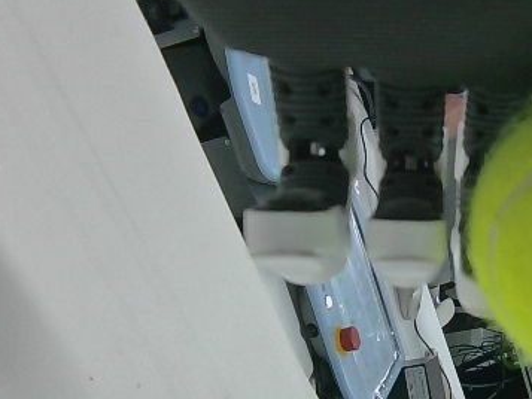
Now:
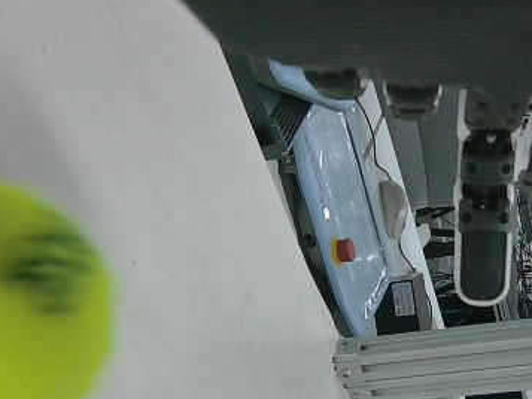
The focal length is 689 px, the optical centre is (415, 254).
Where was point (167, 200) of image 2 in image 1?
[134, 308]
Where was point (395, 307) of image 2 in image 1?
[408, 392]
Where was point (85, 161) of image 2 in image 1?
[38, 277]
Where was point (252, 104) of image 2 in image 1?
[243, 199]
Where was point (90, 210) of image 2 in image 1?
[40, 328]
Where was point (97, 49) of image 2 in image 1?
[58, 161]
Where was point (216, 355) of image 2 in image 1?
out of view
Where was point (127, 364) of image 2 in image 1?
out of view
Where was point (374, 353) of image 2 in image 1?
out of view
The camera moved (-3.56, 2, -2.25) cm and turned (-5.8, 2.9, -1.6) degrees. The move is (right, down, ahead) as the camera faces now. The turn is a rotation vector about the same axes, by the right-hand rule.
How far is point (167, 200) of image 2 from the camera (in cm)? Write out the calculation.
Match in image 1: (134, 308)
Lens distortion: small
Corrected for the turn = (134, 308) rotated by (5.8, -2.9, 1.6) degrees = (93, 230)
Disparity in x = 93 − 167 = -74 px
Pixels from centre = 93 − 415 = -322 px
Depth = (focal length × move right − pixels from centre × move ahead) ÷ disparity = (689 × (-3.56) − (-322) × (-2.25)) ÷ (-74) = (-2452.84 − 724.5) ÷ (-74) = -3177.34 ÷ (-74) = 42.9 cm
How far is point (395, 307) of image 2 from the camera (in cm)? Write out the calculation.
Match in image 1: (408, 392)
Lens distortion: small
Corrected for the turn = (408, 392) rotated by (5.8, -2.9, 1.6) degrees = (371, 320)
Disparity in x = 371 − 395 = -24 px
Pixels from centre = 371 − 415 = -44 px
Depth = (focal length × move right − pixels from centre × move ahead) ÷ disparity = (689 × (-3.56) − (-44) × (-2.25)) ÷ (-24) = (-2452.84 − 99) ÷ (-24) = -2551.84 ÷ (-24) = 106.3 cm
